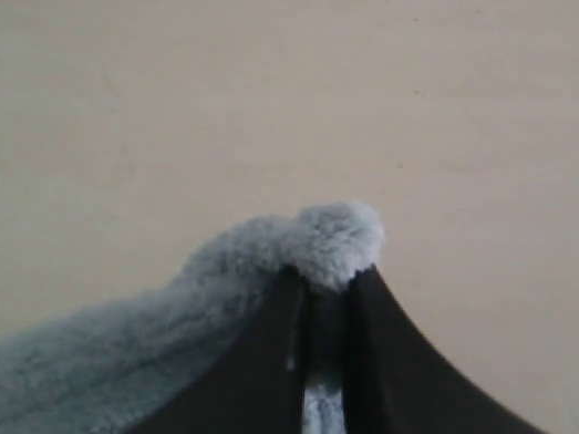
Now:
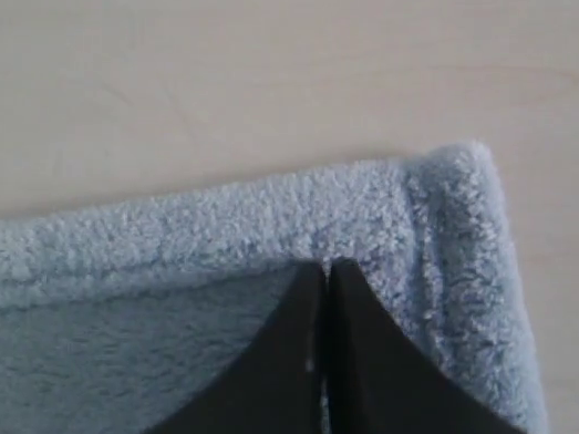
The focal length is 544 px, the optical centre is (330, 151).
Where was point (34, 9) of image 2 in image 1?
[20, 27]
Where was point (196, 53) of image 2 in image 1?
[131, 65]
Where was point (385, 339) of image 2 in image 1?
on the gripper
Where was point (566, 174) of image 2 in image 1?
[325, 141]
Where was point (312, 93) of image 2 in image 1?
[201, 93]
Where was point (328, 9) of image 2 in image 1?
[212, 51]
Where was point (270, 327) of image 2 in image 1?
on the gripper
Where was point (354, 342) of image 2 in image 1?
on the gripper
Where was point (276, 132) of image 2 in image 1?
[178, 110]
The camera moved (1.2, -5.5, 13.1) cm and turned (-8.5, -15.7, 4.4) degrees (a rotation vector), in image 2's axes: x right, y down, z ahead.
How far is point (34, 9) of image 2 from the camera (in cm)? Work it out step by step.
Match in image 1: (20, 27)
Lens distortion: small
With the camera's turn undone = (20, 27) rotated by (8.5, 15.7, -4.4) degrees = (176, -25)
Shift in x = 176 - 34 = 142 px
Pixels from centre = 176 - 330 = -154 px
Depth = (focal length * move right - pixels from centre * move ahead) / shift = (544 * 1.2 - (-154) * 13.1) / 142 = (652.8 - (-2017.4)) / 142 = 2670.2 / 142 = 18.8 cm
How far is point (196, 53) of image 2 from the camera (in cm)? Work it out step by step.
Match in image 1: (131, 65)
Lens distortion: small
With the camera's turn undone = (131, 65) rotated by (8.5, 15.7, -4.4) degrees = (276, -3)
Shift in x = 276 - 196 = 80 px
Pixels from centre = 276 - 330 = -54 px
Depth = (focal length * move right - pixels from centre * move ahead) / shift = (544 * 1.2 - (-54) * 13.1) / 80 = (652.8 - (-707.4)) / 80 = 1360.2 / 80 = 17.0 cm
